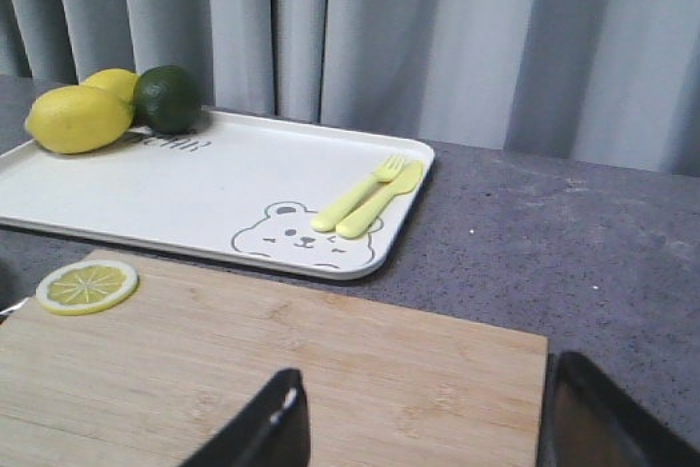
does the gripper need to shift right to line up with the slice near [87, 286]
Nope
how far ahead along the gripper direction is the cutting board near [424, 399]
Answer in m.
0.210 m
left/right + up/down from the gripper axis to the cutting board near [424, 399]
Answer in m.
0.003 m left, 0.144 m down
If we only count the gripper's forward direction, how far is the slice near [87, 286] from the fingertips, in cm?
29.0 cm
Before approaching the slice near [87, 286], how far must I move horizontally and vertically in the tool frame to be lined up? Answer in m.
0.223 m left, 0.114 m down
